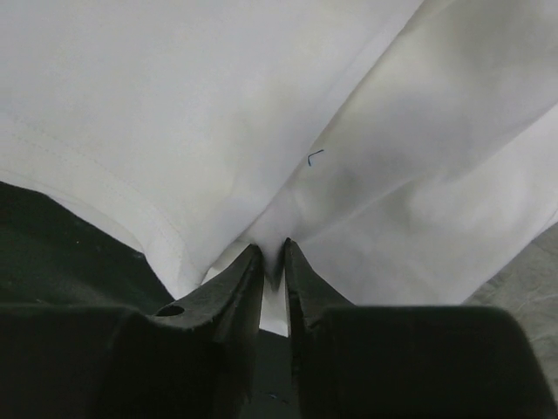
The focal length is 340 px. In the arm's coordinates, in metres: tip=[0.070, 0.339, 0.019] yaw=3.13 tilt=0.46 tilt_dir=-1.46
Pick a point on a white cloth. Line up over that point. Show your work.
White cloth: pixel (166, 118)
Where the gripper would land: (273, 250)
Gap right in the image ≈ -0.041 m
Gap up in the image ≈ 0.056 m
Image right, in the arm's axes = (cos(yaw), sin(yaw)) = (cos(3.13), sin(3.13)) = (-1.000, 0.012)
Image up, in the arm's axes = (-sin(yaw), cos(yaw)) = (-0.012, -1.000)
Move = gap right × image right + gap up × image up = -0.041 × (-1.000, 0.012) + 0.056 × (-0.012, -1.000) = (0.040, -0.056) m
New position = tip + move = (0.070, 0.339) + (0.040, -0.056) = (0.110, 0.283) m
Length of the move = √(0.040² + (-0.056)²) = 0.069 m
Lined up before moving (within 0.02 m)? 0.069 ≥ 0.02, so no
